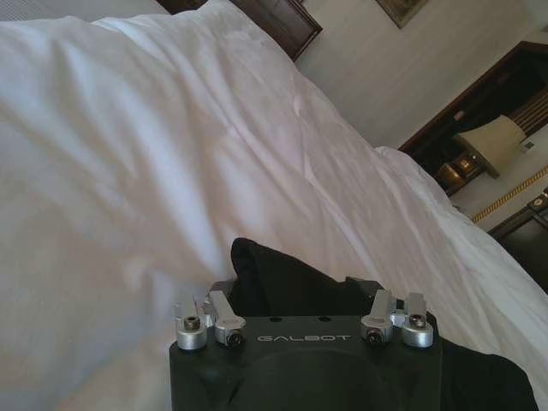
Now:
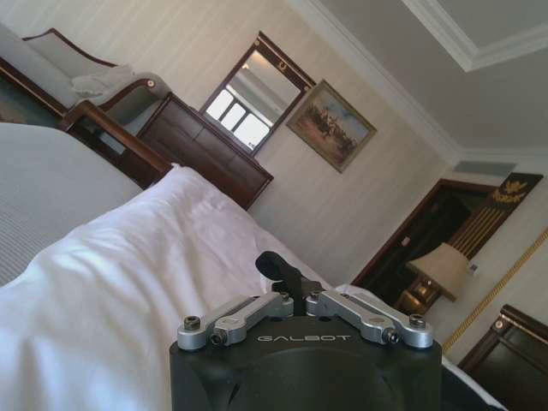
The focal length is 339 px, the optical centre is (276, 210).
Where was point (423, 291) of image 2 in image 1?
[465, 165]
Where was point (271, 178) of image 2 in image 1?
[320, 30]
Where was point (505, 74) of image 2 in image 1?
out of view
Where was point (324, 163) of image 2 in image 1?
[382, 15]
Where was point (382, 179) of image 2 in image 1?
[448, 38]
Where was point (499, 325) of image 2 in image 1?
[538, 203]
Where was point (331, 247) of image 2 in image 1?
[376, 115]
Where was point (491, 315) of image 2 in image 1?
[533, 193]
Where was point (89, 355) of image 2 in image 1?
[116, 73]
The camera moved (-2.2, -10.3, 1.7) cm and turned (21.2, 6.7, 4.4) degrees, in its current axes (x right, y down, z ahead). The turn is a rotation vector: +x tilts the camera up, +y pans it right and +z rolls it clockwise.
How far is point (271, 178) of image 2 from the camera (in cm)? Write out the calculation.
Match in image 1: (320, 30)
Lens distortion: small
Corrected for the turn = (320, 30) rotated by (-21.2, -6.7, -4.4) degrees = (269, 169)
Parallax in y = 169 − 178 = -9 px, too small to triangulate
Estimated depth ≈ 305.9 cm
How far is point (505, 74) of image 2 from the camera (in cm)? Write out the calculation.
Match in image 1: out of view, so can't triangulate
Estimated depth ≈ 240.5 cm
